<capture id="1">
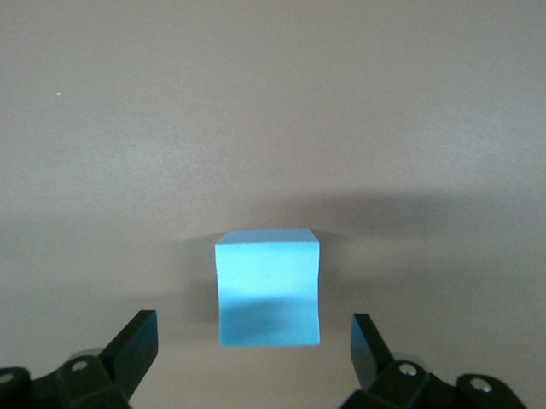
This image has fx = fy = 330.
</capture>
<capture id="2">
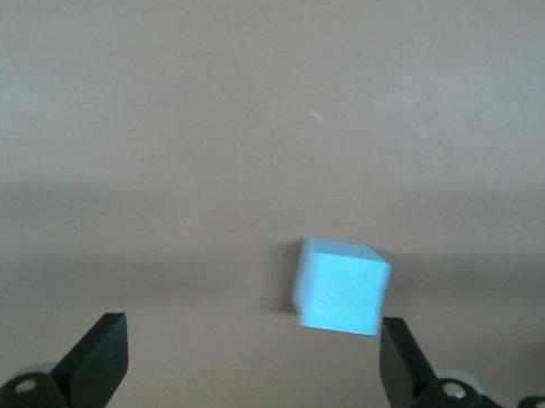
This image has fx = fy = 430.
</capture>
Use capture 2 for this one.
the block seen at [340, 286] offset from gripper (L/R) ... right by 5.5 centimetres
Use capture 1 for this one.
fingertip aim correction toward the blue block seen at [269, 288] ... right by 0.7 centimetres and up by 1.8 centimetres
